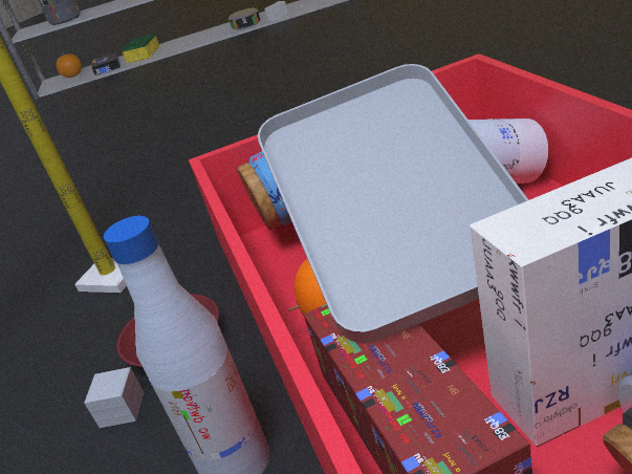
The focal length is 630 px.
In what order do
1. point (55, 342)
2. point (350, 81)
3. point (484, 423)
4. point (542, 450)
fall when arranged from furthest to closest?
point (350, 81) → point (55, 342) → point (542, 450) → point (484, 423)

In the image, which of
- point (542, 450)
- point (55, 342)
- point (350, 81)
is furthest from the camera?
point (350, 81)

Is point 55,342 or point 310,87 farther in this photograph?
point 310,87

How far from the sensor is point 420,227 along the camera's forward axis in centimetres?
53.4

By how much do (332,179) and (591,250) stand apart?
0.253 meters

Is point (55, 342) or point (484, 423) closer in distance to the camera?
point (484, 423)

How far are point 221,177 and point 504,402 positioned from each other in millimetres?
435

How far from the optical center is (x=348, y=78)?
1232 millimetres

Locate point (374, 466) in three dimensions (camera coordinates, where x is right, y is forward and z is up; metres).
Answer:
(0.045, 0.483, -0.174)

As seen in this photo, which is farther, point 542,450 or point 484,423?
point 542,450

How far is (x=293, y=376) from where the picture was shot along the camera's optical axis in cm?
41.5

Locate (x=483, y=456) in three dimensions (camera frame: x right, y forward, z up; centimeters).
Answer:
(10.1, 38.1, -13.2)

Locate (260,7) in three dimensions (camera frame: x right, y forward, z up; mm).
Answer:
(-171, 1952, 704)

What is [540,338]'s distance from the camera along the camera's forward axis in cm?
41.2

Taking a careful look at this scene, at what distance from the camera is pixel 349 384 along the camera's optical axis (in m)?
0.456

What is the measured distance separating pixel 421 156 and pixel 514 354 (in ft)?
0.695

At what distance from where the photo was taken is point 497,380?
1.597ft

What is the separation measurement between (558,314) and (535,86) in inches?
15.49

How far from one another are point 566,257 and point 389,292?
15.4cm

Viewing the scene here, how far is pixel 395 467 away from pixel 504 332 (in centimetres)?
11.7

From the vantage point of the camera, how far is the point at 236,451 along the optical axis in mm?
478

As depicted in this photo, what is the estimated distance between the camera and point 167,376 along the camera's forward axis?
16.92 inches

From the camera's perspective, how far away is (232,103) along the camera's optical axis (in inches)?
50.00
